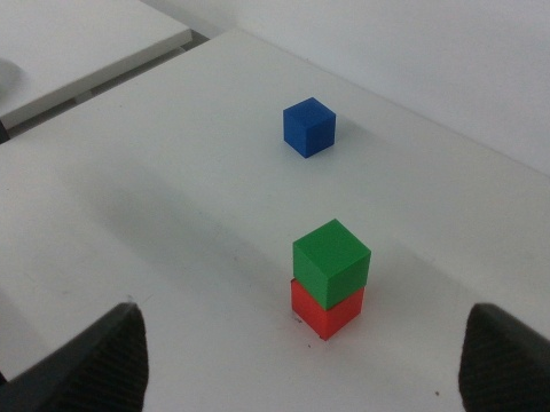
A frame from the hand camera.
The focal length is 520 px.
less depth (pixel <430, 113> vs the red cube seen at <325, 322>):
the red cube seen at <325, 322>
the blue cube seen at <307, 126> z-depth:
65.7 cm
pixel <520, 386> camera distance:
9.4 cm
